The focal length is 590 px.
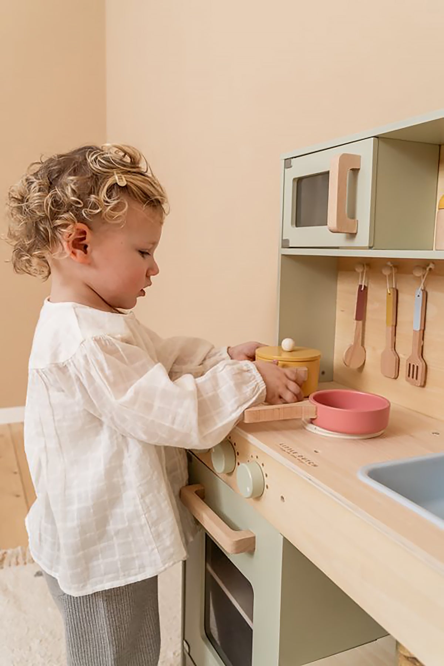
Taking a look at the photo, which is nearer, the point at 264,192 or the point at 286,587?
the point at 286,587

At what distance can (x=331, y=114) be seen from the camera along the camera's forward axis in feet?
4.18

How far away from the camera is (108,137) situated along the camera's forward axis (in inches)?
108

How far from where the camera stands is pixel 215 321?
5.98 ft

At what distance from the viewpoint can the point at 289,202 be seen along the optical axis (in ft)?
3.68

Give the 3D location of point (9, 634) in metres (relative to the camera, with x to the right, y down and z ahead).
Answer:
(-0.51, 0.73, 1.42)

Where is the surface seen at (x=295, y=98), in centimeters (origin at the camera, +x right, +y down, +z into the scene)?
(17, -55, 139)

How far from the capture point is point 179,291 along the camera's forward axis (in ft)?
6.95

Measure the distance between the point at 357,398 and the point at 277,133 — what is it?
78 cm

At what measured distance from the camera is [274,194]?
1476 mm

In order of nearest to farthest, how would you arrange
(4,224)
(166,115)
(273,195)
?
(273,195) < (166,115) < (4,224)

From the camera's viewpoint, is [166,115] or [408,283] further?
[166,115]

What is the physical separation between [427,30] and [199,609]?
1139 millimetres

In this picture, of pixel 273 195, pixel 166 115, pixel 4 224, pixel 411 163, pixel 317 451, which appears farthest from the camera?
pixel 4 224

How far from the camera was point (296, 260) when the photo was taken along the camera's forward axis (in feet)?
3.77

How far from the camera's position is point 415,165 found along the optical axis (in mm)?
950

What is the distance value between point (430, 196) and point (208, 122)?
1.00 meters

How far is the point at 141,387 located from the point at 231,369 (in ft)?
0.47

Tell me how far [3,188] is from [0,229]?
22 cm

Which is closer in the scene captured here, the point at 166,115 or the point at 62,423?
the point at 62,423

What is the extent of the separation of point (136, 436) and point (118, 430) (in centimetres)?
4

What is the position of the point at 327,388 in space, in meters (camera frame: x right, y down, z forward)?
(0.21, 0.11, 1.16)

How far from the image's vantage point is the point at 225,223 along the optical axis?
1.73 meters
